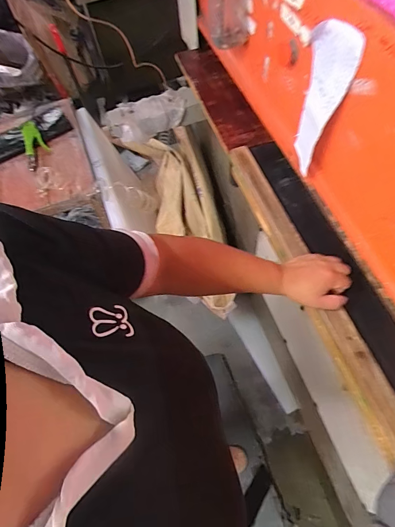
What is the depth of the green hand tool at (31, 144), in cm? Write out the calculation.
Edges: (24, 123), (36, 170)
Actual size across the line of sight ≈ 17.6 cm
Apparent size = √((36 - 24)² + (170 - 123)²) = 49 px
Focal length ≈ 340 px
Depth = focal length · actual size / apparent size = 340 · 17.6 / 49 = 122.1 cm
